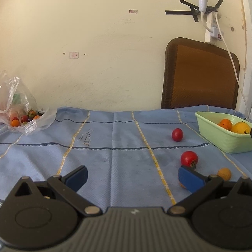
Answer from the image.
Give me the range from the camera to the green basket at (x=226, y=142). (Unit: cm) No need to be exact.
Roughly 25 cm.
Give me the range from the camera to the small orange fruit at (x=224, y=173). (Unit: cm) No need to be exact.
Roughly 18 cm.
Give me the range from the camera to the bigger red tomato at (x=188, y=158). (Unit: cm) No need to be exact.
Roughly 21 cm.
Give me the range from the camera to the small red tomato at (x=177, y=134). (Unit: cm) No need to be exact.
Roughly 31 cm.
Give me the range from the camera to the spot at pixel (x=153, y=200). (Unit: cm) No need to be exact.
Roughly 16 cm.
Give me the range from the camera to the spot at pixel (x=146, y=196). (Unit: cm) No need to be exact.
Roughly 17 cm.
